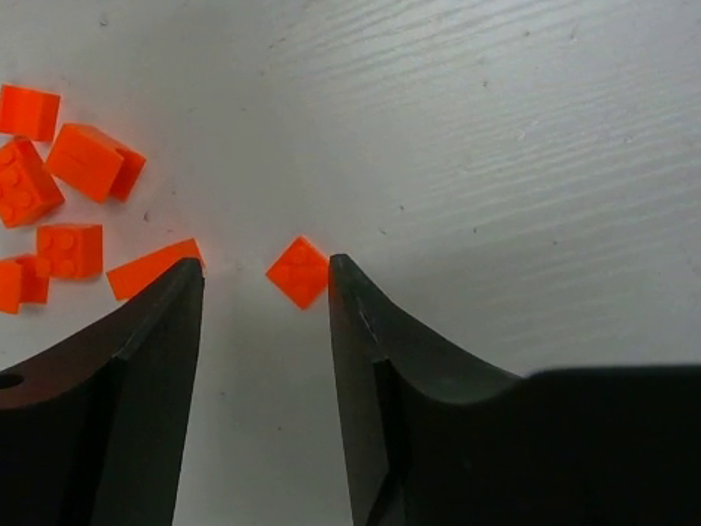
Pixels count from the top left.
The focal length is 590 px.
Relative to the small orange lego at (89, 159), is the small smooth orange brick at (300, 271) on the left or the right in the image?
right

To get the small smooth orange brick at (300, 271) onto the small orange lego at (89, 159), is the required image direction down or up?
up

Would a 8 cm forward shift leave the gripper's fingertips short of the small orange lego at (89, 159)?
No.

